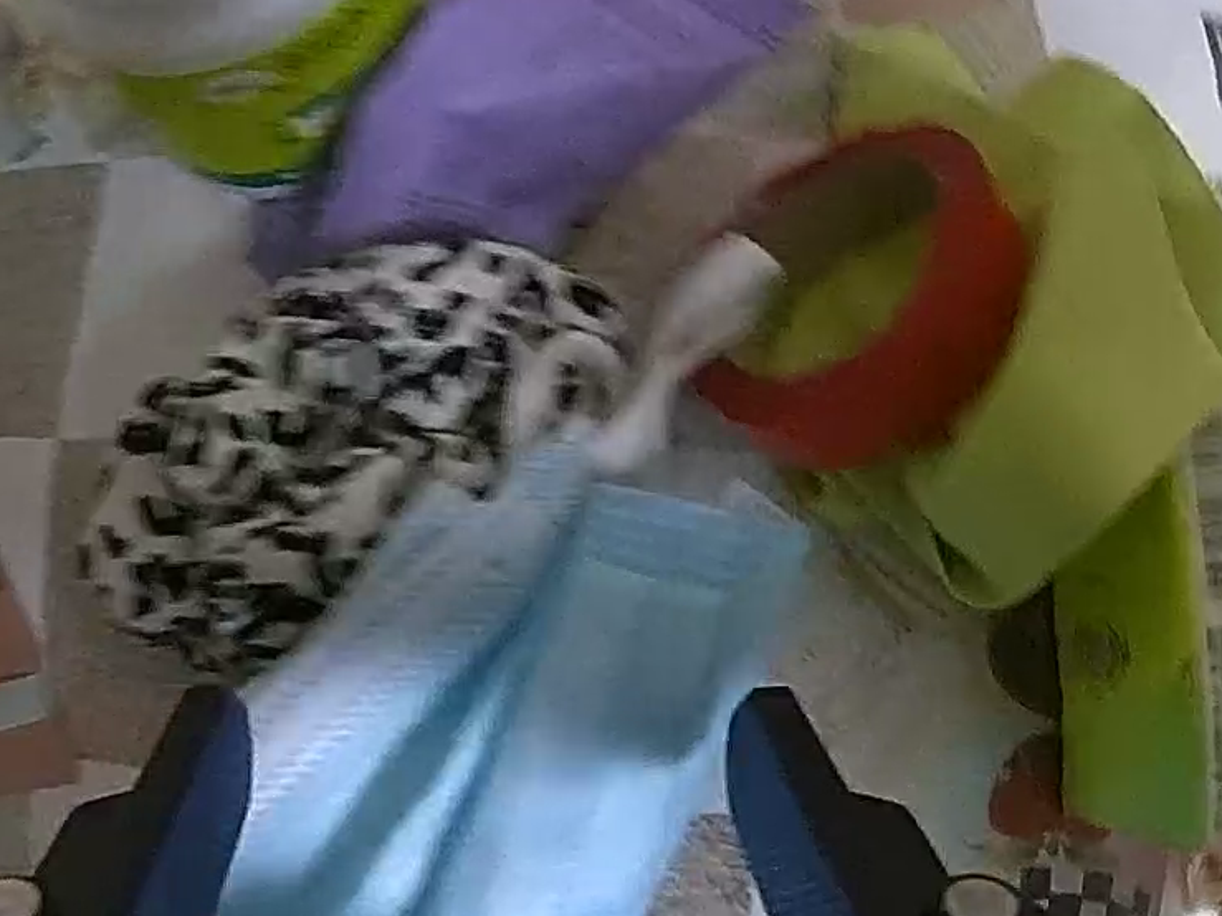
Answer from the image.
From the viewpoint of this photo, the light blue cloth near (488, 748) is 129 millimeters away.
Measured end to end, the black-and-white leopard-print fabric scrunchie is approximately 87 millimeters.
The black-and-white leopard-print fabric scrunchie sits 139 millimeters from the camera.
